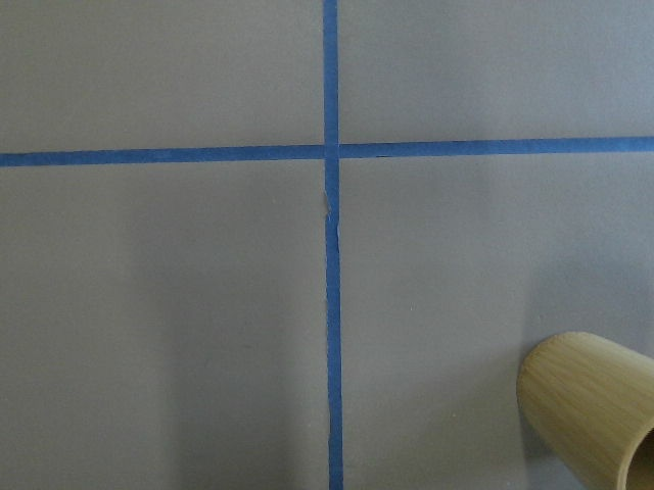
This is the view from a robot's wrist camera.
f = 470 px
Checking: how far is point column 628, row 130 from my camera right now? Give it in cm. about 32.7 centimetres
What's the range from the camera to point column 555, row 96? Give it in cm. about 32.8 centimetres
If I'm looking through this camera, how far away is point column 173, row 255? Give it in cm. about 34.2 centimetres
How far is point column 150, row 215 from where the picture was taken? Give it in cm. about 34.2 centimetres
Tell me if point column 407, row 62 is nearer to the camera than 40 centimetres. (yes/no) yes
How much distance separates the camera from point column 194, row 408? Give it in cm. about 34.5 centimetres
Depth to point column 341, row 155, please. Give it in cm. about 33.5 centimetres
